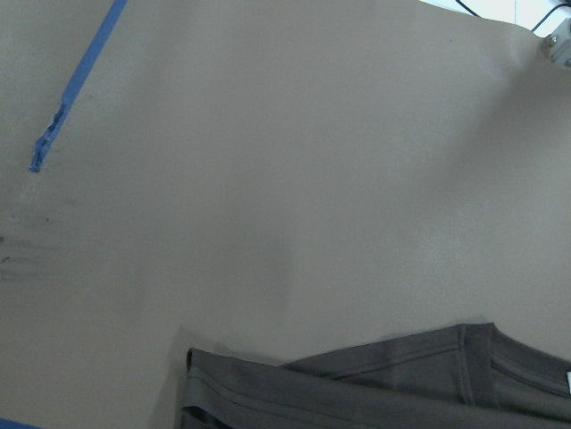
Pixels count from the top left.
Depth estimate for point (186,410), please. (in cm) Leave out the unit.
23.2
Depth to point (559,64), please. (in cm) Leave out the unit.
37.6
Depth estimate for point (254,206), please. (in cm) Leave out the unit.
28.4
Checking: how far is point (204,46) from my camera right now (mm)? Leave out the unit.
326
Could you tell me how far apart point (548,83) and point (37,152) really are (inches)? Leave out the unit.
16.3
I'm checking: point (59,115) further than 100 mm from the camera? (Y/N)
Y
